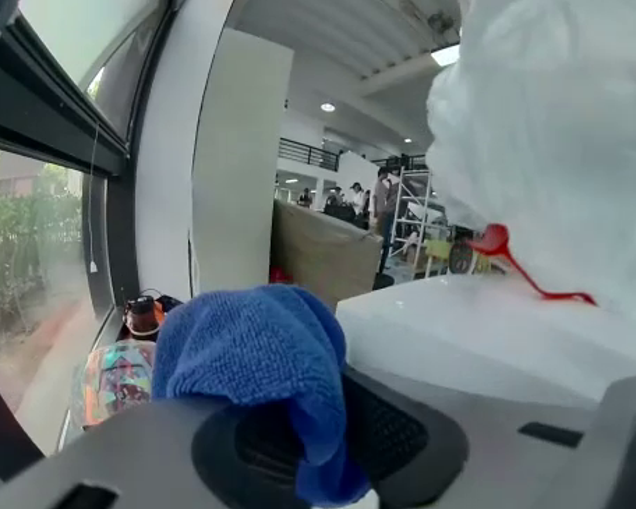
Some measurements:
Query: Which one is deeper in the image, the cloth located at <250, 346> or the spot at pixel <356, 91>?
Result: the spot at pixel <356, 91>
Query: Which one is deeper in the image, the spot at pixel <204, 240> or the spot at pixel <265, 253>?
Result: the spot at pixel <265, 253>
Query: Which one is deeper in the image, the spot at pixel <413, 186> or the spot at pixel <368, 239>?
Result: the spot at pixel <413, 186>
